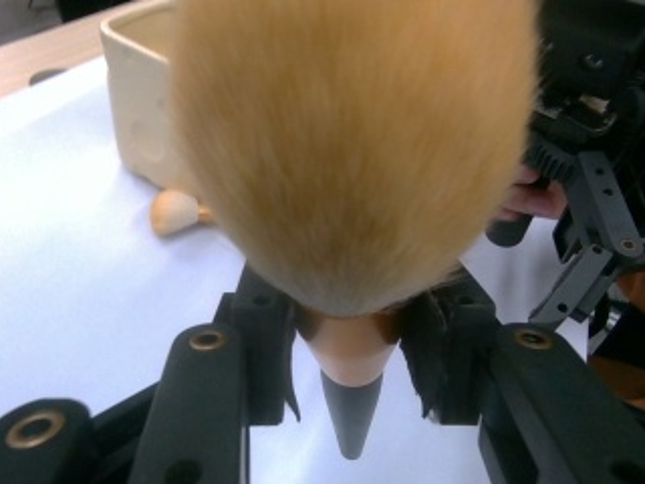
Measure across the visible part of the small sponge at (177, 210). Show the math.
True span ≈ 2.7 cm
Opposite edges: (172, 190), (183, 228)
Span in the image = √((183 − 172)² + (228 − 190)²) = 40 px
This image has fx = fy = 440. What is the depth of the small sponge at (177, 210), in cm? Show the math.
Depth = focal length × true span ÷ span in the image = 440 × 2.7 ÷ 40 = 29.7 cm
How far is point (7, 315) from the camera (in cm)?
24.2
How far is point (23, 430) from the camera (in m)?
0.055
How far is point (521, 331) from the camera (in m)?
0.072
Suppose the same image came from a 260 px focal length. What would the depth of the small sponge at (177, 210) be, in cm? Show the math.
Depth = focal length × true span ÷ span in the image = 260 × 2.7 ÷ 40 = 17.6 cm
